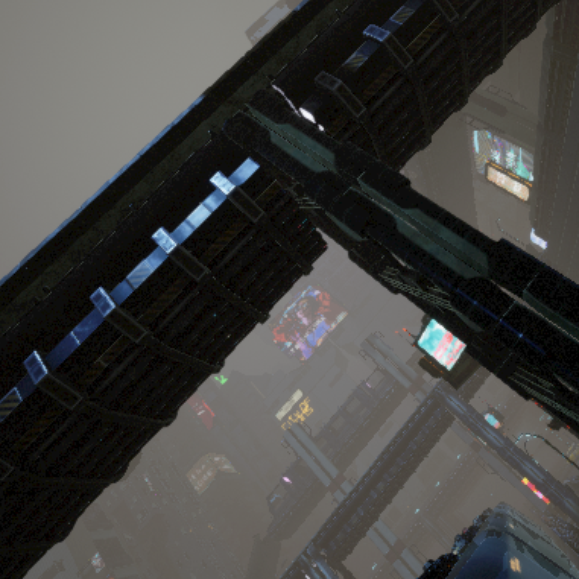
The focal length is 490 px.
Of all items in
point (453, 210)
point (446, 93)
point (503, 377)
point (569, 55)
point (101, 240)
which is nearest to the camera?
point (503, 377)

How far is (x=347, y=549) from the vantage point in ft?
113

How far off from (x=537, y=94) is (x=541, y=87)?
1784cm

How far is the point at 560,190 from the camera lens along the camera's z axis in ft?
84.5

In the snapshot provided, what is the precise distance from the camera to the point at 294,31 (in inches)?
337

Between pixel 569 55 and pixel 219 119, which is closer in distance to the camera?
pixel 219 119

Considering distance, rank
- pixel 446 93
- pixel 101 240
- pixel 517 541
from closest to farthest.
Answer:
pixel 101 240, pixel 446 93, pixel 517 541

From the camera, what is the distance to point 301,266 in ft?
32.2

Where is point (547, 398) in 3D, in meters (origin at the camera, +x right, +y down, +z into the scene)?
(3.83, 1.59, 7.03)

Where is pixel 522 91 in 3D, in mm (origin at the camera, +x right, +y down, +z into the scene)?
(19679, -16784, 37074)

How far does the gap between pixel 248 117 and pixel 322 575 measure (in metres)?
34.5

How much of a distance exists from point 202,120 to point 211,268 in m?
2.64

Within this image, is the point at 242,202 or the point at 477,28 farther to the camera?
the point at 477,28

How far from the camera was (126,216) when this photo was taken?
344 inches

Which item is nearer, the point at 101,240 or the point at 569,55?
the point at 101,240

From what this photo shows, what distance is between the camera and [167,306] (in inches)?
339

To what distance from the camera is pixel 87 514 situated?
78.0 m

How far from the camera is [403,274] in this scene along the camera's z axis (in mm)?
7932

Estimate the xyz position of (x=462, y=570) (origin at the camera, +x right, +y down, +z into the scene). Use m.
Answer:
(3.68, 5.75, 10.66)

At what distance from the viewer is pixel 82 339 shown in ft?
27.4

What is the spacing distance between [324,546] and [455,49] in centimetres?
3323

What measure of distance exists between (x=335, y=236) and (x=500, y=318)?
4901 mm

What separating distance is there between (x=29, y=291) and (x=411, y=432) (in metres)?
30.0
